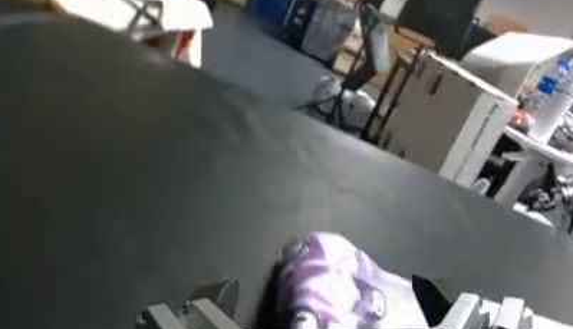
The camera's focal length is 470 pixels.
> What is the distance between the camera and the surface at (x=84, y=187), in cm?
roughly 28.9cm
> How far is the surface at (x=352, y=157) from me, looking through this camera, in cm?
roughly 53.9cm
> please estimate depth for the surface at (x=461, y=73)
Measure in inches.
roughly 56.7in
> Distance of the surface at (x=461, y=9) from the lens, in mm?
roughly 2026mm
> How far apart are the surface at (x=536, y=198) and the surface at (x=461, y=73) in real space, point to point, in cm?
roughly 103.6cm
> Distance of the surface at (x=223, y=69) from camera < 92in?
no
